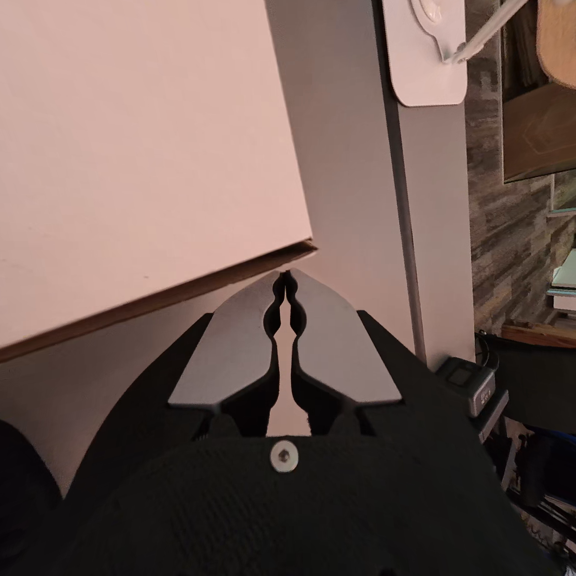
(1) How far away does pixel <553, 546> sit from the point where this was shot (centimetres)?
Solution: The camera is 270.2 centimetres from pixel <553, 546>.
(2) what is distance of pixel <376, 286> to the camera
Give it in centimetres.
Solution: Depth: 29.7 centimetres.
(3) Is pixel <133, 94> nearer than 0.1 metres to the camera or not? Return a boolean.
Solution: True
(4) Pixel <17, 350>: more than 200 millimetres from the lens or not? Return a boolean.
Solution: False
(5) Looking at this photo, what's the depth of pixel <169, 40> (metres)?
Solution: 0.067 metres, roughly.
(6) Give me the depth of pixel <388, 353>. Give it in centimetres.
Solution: Somewhere near 7.8 centimetres.
